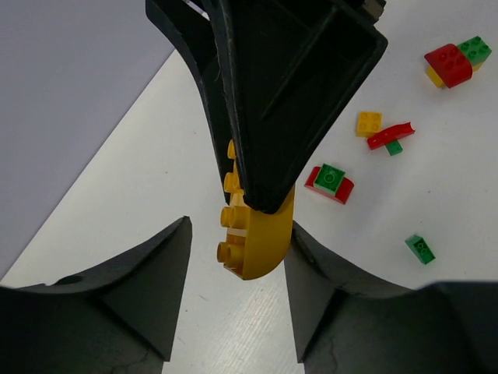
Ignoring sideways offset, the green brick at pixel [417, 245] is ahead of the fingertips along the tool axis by 110 mm.
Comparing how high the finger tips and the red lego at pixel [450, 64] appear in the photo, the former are lower.
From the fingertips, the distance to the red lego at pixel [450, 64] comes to 433 mm.
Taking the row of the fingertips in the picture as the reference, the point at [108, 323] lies below it.
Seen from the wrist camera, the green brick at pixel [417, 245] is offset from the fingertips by 219 mm right.
